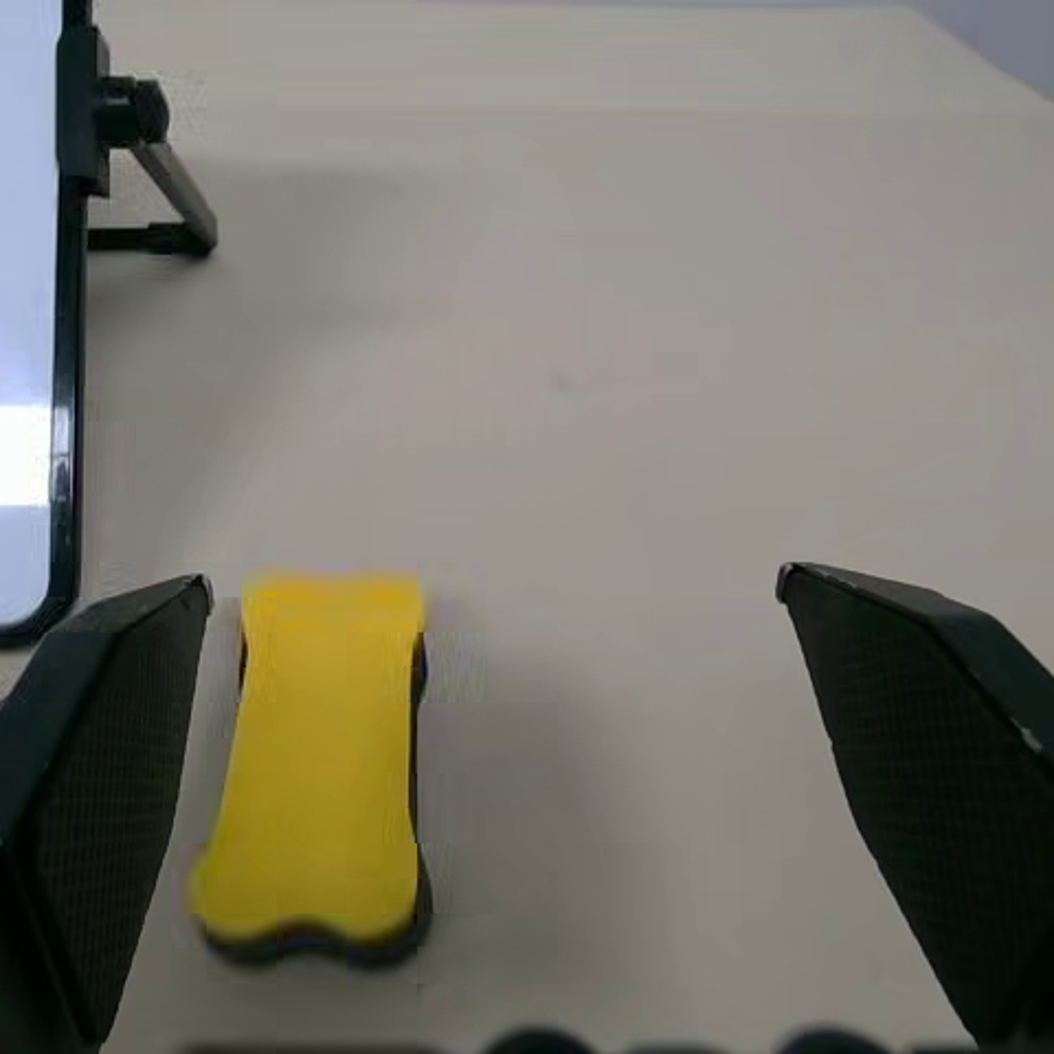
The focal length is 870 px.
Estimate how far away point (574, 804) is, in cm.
15.0
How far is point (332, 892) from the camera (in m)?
0.126
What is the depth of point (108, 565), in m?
0.178
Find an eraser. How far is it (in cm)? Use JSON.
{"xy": [312, 756], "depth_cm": 13.9}
